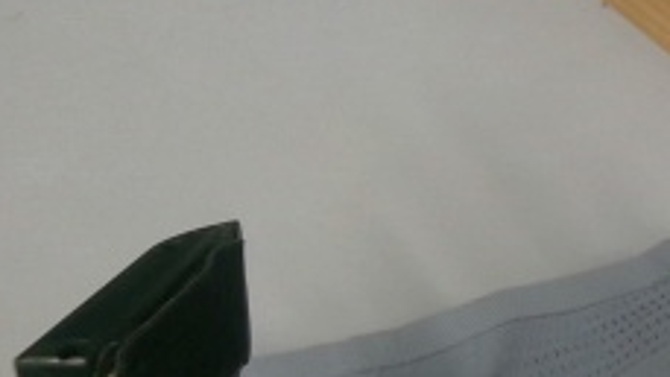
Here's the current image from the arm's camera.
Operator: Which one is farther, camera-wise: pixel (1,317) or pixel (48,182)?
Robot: pixel (48,182)
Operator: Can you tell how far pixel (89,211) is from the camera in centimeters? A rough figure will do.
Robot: approximately 26 centimeters
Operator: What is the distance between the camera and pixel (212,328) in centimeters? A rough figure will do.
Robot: approximately 8 centimeters
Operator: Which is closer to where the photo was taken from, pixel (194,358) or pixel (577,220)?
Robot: pixel (194,358)
